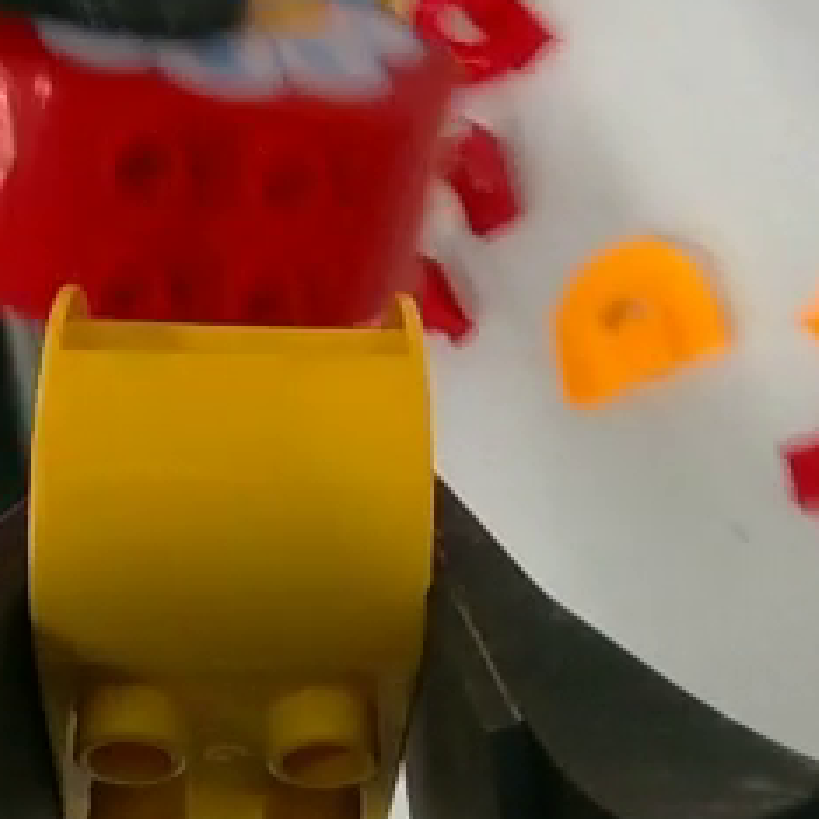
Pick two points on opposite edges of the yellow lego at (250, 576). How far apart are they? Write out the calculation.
True size ≈ 3.2 cm
Endpoints: (31, 572), (427, 580)
Size in pixels = sqrt((427 - 31)^2 + (580 - 572)^2) = 396 px
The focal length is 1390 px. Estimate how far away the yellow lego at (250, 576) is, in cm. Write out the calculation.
Distance = focal length * true size / size in pixels = 1390 * 3.2 / 396 = 11.2 cm
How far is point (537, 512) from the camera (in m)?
0.395
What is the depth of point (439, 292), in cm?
43.3
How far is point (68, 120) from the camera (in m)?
0.152
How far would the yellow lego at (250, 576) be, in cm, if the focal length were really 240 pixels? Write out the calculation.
Distance = focal length * true size / size in pixels = 240 * 3.2 / 396 = 1.9 cm
